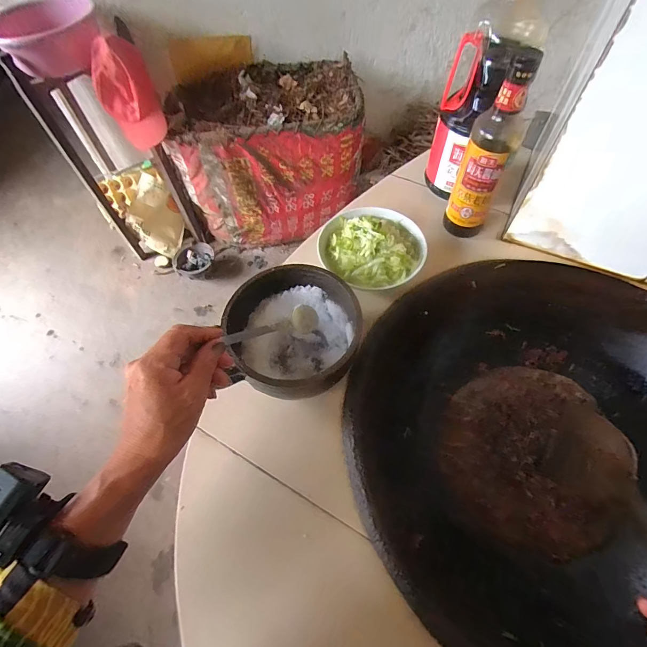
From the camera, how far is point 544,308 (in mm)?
574

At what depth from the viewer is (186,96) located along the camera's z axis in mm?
1305

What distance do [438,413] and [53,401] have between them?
1358 mm

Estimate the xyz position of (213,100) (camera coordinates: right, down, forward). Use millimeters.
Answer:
(-391, -791, 1314)

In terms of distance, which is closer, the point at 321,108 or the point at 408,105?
the point at 321,108

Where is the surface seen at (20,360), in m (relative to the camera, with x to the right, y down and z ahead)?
(-1.074, 0.130, 1.312)

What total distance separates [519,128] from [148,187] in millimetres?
1356

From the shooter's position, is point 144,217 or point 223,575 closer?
point 223,575

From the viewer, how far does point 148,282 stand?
1.544 metres

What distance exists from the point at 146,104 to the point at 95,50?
161 mm

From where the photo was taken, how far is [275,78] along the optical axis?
1.323 m

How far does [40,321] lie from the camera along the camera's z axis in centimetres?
148.6

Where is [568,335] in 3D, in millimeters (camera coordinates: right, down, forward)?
(378, 19, 571)

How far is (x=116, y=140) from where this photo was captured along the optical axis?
1.499 metres

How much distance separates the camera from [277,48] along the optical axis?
1.310 meters

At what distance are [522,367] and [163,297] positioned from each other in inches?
52.74

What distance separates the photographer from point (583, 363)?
0.566 m

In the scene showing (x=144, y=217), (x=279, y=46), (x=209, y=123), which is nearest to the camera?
(x=209, y=123)

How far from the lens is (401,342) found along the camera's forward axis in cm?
53.4

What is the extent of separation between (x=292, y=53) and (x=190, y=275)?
0.901m

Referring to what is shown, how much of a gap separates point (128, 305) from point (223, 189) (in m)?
0.620

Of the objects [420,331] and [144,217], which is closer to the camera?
[420,331]

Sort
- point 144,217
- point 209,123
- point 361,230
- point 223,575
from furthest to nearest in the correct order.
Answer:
point 144,217
point 209,123
point 361,230
point 223,575
